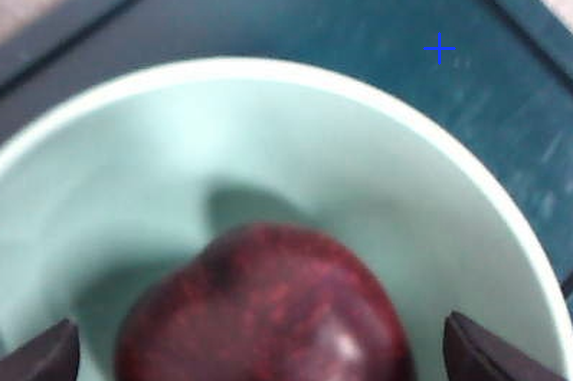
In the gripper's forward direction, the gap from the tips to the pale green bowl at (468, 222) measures 1.4 cm.
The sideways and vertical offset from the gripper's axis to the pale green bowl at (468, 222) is 4.0 cm right and 1.7 cm up.
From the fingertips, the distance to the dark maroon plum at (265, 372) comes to 1.2 cm.
